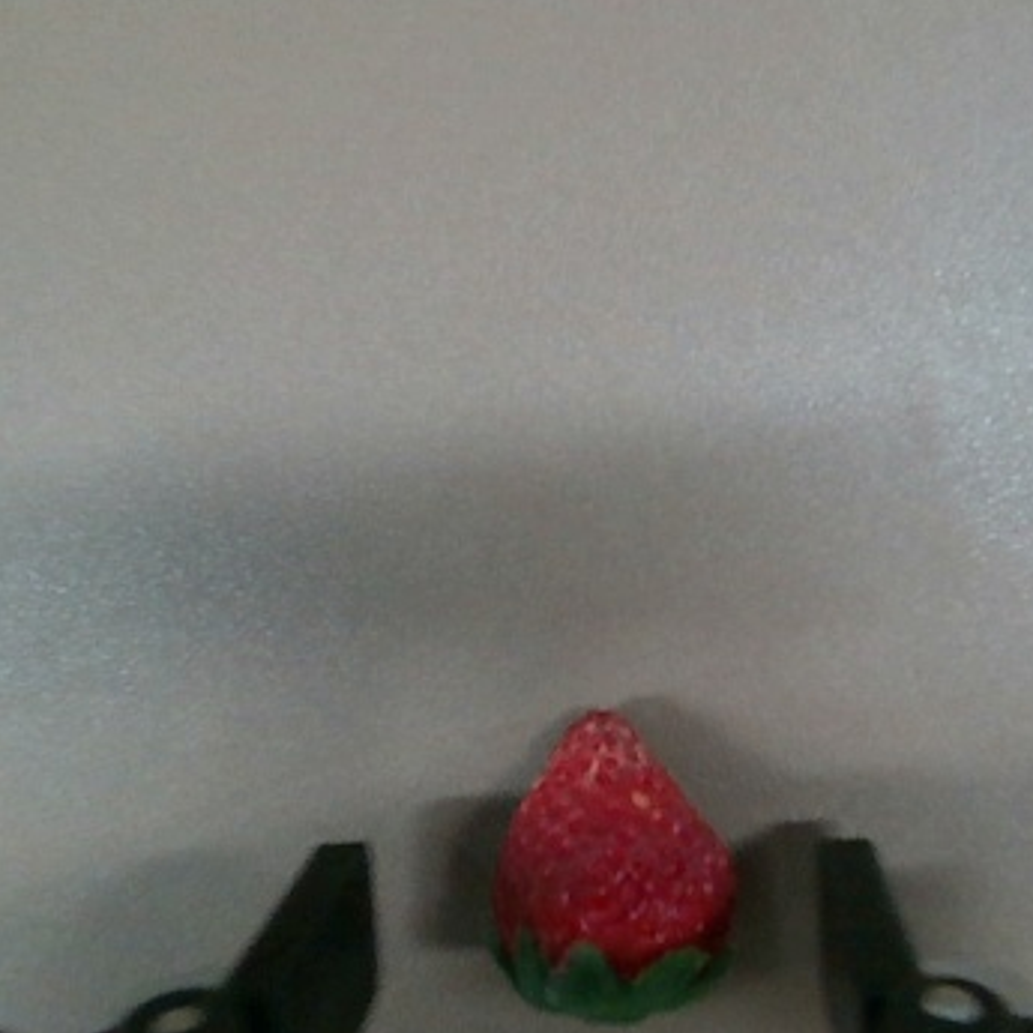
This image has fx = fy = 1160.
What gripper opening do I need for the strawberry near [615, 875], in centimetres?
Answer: 3.2 cm.
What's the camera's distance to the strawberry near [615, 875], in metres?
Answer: 0.144 m.
